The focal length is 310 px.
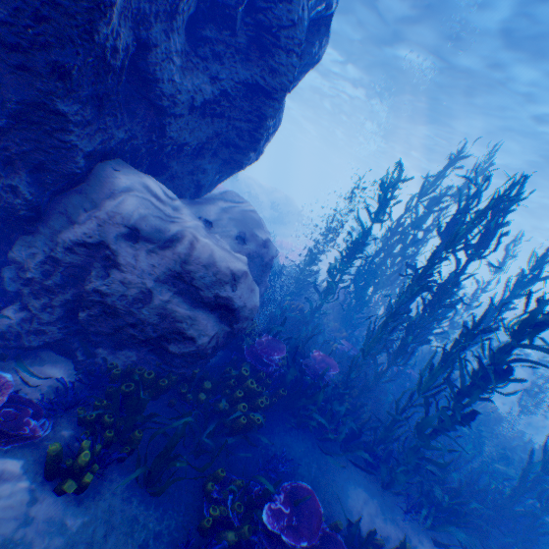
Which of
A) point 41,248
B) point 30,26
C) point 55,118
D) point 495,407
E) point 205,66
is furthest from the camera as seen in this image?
point 495,407

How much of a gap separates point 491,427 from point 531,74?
13852 millimetres

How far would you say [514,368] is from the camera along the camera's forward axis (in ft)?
76.5

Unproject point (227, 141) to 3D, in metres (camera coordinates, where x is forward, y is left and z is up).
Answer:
(7.35, 1.08, 3.02)

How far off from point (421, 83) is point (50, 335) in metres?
21.9

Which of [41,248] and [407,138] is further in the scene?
[407,138]

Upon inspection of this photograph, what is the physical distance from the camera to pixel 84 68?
3969 millimetres

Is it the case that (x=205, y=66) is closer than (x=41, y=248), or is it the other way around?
(x=41, y=248)

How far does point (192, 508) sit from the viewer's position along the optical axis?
14.4 feet

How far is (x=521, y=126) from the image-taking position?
17045mm

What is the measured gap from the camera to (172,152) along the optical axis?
6593 mm

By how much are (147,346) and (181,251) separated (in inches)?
71.9

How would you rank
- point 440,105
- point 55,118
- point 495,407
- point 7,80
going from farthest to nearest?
point 440,105 > point 495,407 > point 55,118 > point 7,80

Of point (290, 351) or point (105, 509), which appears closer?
point (105, 509)

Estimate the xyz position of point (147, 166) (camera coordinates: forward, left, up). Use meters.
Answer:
(6.54, 2.60, 2.20)

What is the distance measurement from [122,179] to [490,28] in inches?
584

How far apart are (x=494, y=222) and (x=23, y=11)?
841cm

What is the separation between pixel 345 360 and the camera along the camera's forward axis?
8.93 meters

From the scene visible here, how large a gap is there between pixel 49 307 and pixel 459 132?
25457 mm

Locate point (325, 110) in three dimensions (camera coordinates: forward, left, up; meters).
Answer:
(35.64, -5.64, 18.02)

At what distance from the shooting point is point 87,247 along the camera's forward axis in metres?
4.73

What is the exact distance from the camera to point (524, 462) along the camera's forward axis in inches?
391

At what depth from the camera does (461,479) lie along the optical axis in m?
7.67
